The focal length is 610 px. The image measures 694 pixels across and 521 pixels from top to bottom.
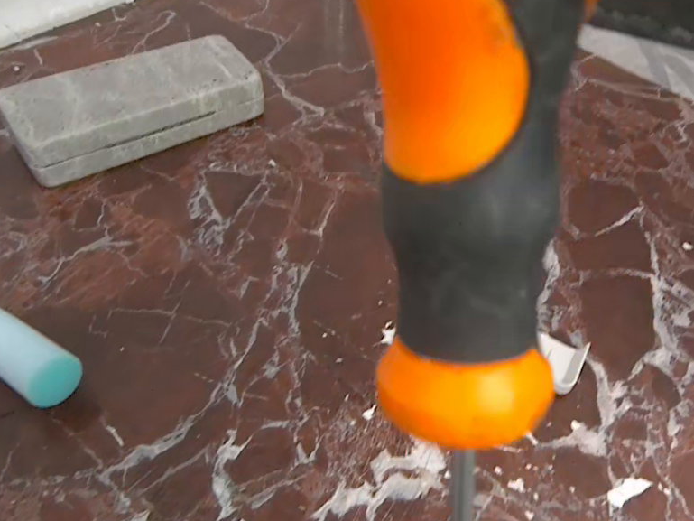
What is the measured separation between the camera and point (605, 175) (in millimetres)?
471

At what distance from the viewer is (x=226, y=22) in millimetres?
588

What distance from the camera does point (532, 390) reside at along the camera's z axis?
65mm

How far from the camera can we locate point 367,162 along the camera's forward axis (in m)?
0.47

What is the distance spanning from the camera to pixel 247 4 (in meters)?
0.61

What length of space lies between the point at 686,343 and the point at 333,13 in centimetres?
43.9

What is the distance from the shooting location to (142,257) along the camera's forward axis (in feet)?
1.34

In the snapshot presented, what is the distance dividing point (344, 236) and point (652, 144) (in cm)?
29.5

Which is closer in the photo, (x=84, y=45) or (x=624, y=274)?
(x=624, y=274)

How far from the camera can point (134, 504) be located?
31.0 centimetres

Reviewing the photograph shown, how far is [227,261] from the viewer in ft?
1.33

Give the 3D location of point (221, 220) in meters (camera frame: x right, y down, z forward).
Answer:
(-0.078, -0.025, 0.428)

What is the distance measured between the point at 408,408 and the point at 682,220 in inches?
17.92

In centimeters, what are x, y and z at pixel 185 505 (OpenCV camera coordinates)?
(-7.2, 10.8, 30.9)

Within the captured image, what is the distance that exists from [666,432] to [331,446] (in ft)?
0.63

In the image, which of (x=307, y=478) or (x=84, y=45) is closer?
(x=307, y=478)

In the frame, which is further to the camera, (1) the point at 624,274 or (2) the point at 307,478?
(1) the point at 624,274

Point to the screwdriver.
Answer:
(451, 88)
